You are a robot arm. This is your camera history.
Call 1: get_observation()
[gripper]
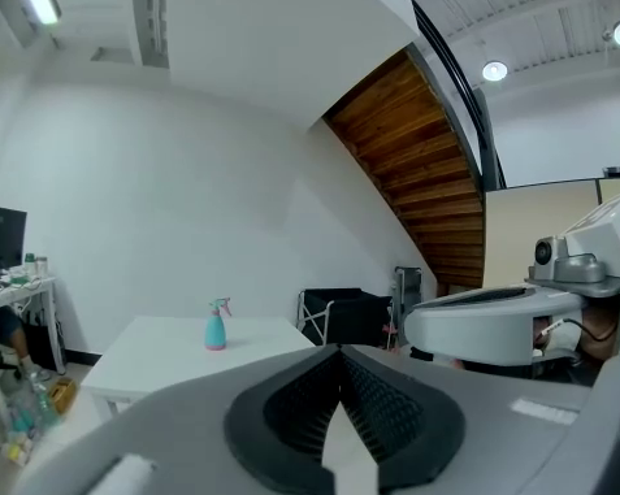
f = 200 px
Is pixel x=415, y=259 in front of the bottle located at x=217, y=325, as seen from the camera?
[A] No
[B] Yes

A

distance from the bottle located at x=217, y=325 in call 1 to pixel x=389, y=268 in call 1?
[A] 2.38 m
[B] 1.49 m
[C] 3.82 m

A

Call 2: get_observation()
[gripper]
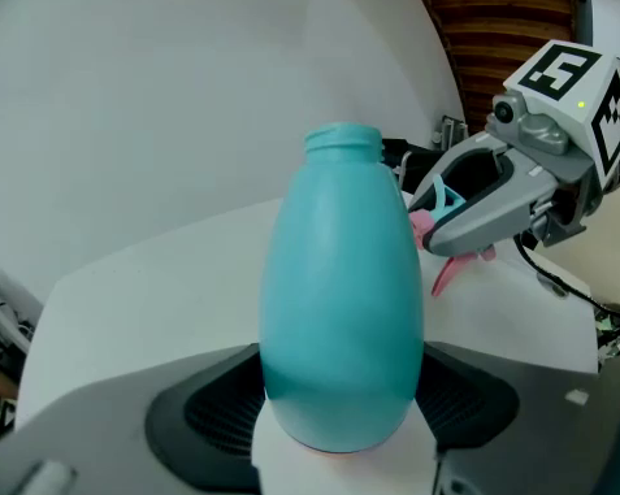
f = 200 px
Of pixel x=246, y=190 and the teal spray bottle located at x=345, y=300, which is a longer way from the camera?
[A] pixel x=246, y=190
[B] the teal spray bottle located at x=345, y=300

A

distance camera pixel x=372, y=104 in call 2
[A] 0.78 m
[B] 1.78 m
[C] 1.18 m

C

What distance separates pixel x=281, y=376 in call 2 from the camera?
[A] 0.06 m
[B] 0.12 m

A

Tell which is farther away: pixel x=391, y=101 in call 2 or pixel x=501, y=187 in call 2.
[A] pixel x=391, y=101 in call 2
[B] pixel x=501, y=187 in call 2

A

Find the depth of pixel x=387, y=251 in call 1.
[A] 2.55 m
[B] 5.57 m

A

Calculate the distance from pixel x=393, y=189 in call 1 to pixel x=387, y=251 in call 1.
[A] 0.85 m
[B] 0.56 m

A

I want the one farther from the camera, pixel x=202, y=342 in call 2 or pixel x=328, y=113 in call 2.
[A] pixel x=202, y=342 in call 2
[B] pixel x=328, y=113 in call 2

B

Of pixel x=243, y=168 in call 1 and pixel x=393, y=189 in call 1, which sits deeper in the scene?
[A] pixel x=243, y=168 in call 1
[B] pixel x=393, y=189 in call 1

B

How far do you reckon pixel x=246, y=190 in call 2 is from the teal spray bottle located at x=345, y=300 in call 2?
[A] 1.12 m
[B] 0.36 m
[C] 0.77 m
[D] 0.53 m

A

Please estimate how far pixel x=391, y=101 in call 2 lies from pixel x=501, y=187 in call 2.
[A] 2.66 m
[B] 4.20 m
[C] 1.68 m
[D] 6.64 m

C

